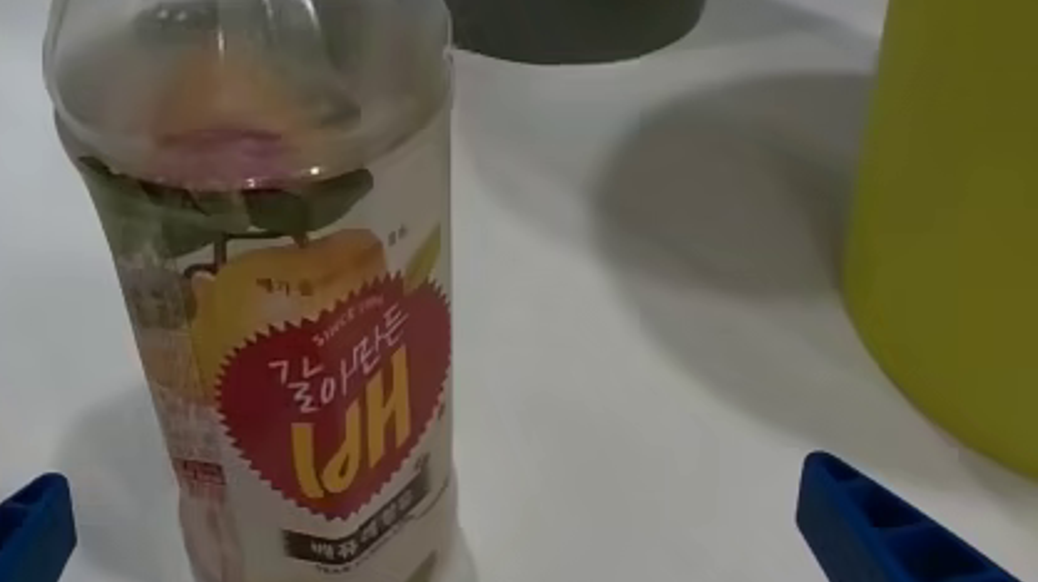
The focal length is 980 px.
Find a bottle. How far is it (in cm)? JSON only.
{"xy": [255, 95], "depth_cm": 14.0}
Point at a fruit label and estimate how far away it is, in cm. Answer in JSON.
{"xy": [302, 389], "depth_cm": 17.2}
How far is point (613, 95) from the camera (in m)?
0.430
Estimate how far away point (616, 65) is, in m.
0.450
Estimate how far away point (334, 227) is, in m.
0.154
